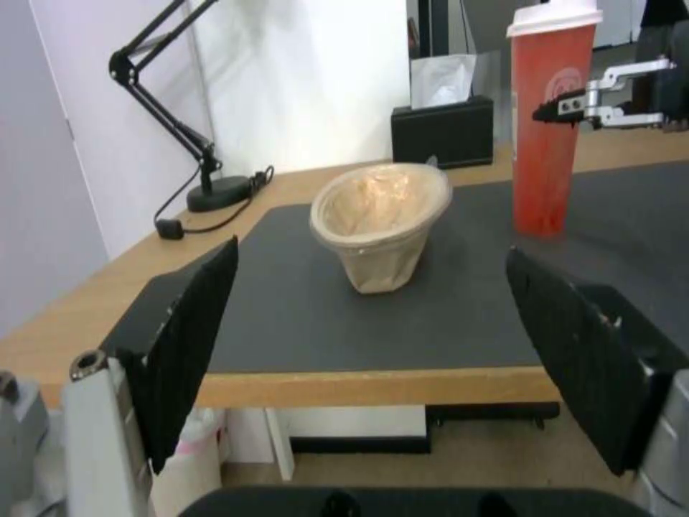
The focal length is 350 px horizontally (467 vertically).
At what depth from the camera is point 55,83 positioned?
35.12 inches

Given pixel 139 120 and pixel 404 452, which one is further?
pixel 404 452

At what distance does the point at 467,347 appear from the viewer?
282mm

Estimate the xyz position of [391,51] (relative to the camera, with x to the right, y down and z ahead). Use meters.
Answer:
(0.111, -0.361, 0.800)

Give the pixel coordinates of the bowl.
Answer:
(380, 222)

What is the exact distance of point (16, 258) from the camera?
77.5cm

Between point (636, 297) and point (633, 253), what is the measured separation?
0.073 m

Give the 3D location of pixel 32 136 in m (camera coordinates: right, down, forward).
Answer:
(-0.742, -0.221, 0.821)

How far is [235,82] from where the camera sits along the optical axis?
0.872 metres

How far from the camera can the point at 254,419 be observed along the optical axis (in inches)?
46.08

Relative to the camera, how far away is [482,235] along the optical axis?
1.427 ft

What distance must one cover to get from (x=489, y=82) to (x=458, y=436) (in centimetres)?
210.2

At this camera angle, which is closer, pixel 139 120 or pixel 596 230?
pixel 596 230

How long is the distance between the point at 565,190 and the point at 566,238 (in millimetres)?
41

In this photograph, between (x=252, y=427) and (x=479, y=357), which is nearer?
(x=479, y=357)

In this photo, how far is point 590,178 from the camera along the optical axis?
523 mm

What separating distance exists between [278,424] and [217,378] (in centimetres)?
87.5

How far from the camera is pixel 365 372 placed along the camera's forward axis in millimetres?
282
